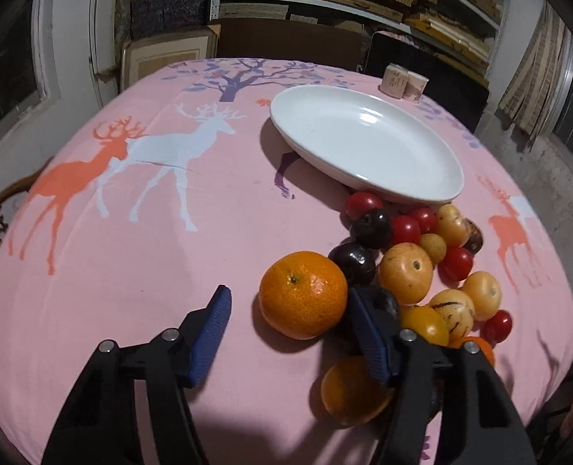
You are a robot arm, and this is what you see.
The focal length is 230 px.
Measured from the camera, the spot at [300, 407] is 100mm away.
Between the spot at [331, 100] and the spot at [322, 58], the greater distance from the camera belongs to the spot at [322, 58].
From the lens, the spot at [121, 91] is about 1002mm away.
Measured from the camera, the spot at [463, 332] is 111mm away.
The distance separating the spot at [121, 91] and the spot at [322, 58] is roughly 1283mm.
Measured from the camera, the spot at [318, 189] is 208mm away.
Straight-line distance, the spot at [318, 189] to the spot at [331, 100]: 204mm.
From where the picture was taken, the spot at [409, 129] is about 307mm away.
